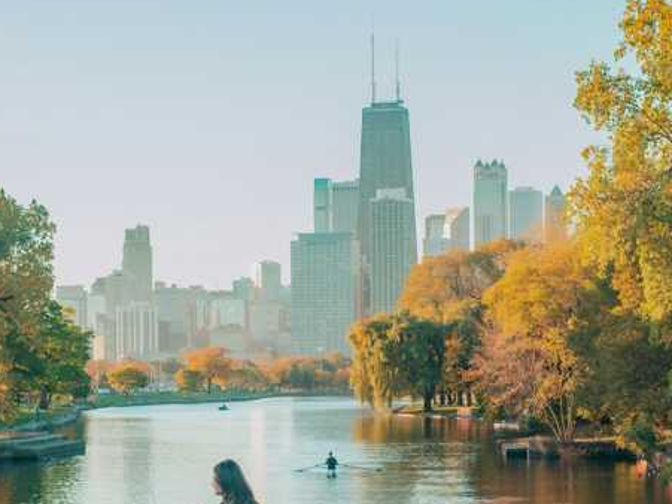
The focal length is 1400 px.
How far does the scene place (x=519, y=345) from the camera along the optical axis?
2543 inches

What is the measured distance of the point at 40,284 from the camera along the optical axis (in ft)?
220

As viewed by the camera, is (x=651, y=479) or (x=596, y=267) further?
(x=596, y=267)

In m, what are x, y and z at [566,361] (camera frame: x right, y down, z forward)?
(10.09, 4.78, 60.53)

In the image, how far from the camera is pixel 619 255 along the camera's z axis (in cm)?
3899

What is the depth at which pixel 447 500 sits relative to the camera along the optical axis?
44.3 meters

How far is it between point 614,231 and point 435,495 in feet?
41.0

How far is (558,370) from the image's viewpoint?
64077mm

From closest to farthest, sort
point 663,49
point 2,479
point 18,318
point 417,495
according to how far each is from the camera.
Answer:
point 663,49 → point 417,495 → point 2,479 → point 18,318

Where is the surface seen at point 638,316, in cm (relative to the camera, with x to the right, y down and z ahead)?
(1150, 247, 5269)

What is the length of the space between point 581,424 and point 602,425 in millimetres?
2535

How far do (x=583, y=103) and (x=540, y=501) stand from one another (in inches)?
524

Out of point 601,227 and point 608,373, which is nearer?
point 601,227

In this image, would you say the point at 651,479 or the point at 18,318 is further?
the point at 18,318

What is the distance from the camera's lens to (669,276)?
129 ft

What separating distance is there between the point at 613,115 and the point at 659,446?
808 inches

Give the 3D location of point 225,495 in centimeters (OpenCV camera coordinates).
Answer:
(-79, 176, 1006)

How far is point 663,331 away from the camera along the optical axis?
44.9 metres

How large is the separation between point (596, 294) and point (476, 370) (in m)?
20.6

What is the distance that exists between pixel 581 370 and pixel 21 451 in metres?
25.2

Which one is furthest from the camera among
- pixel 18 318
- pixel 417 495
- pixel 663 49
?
pixel 18 318

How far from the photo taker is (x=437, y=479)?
169 ft

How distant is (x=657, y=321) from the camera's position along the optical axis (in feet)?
144
